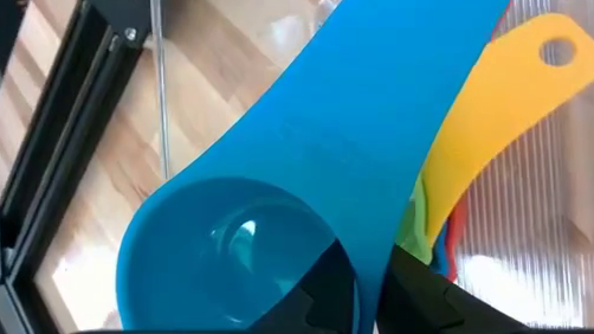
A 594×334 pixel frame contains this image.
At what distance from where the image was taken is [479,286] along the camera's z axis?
180 millimetres

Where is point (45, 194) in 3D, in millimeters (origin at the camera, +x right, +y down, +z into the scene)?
(-240, 27, 380)

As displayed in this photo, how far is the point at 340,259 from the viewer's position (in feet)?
0.282

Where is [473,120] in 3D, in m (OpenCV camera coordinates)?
(0.063, -0.017, 0.133)

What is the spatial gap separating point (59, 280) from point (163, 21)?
0.284 m

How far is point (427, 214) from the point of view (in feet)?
0.460

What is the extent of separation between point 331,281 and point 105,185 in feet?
1.101

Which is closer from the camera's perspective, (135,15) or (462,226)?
(462,226)

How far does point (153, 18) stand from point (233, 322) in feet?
0.805

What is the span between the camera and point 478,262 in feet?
0.594

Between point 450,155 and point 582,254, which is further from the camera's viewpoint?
point 582,254

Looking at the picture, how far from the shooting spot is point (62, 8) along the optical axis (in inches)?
15.86

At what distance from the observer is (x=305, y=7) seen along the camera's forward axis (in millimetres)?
241

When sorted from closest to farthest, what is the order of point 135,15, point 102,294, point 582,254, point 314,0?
point 582,254 → point 314,0 → point 135,15 → point 102,294

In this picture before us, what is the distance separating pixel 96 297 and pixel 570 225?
387 millimetres

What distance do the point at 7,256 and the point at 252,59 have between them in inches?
14.09

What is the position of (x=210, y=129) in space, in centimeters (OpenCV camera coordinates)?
(-6.3, -2.7, 28.6)

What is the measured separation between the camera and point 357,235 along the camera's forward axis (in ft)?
0.286

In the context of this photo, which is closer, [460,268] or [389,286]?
[389,286]

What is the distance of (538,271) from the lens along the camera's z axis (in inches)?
6.54

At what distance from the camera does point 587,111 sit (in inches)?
6.23

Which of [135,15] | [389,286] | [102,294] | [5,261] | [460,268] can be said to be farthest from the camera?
[5,261]

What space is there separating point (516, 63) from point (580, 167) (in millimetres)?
67
